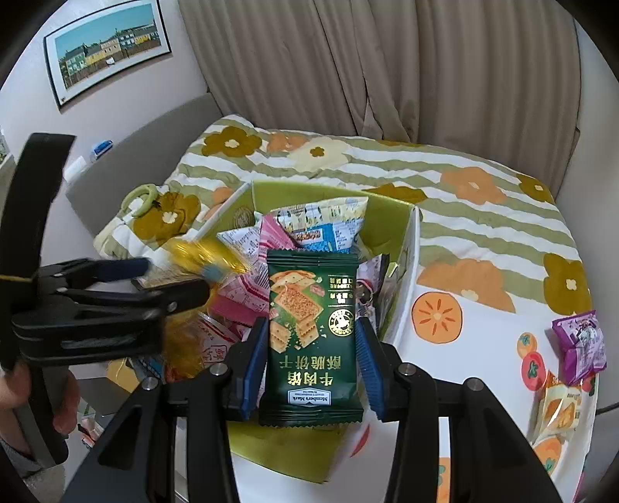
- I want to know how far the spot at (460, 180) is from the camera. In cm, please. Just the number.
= 76.2
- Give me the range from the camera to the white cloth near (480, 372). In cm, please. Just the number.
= 23.2
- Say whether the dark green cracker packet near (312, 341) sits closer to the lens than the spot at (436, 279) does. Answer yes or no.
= yes
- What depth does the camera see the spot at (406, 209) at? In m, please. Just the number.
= 0.272
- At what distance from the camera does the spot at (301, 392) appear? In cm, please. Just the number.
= 10.2
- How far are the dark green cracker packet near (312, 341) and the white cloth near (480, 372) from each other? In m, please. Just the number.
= 0.276
